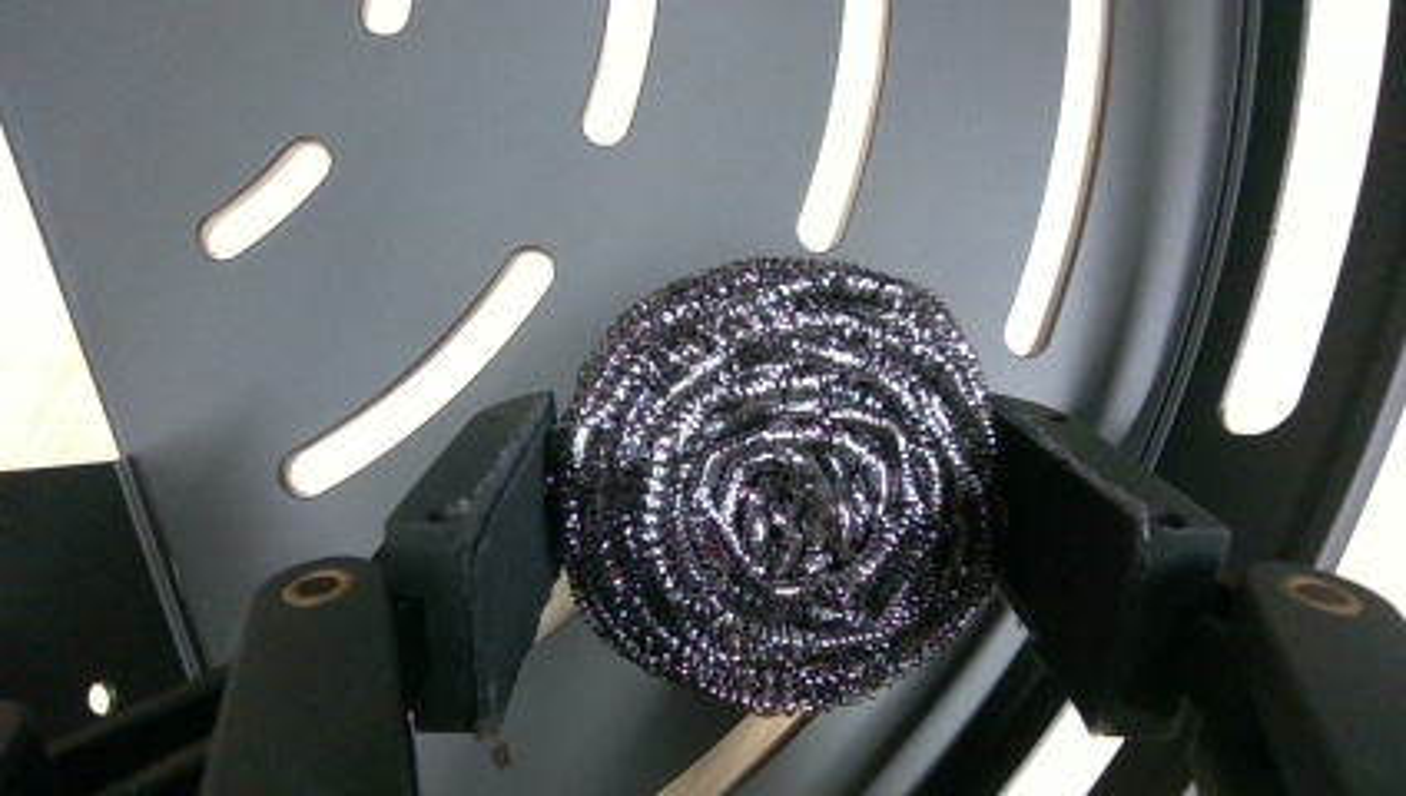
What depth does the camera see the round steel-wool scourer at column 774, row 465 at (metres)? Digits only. 0.07
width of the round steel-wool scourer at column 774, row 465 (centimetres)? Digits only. 5
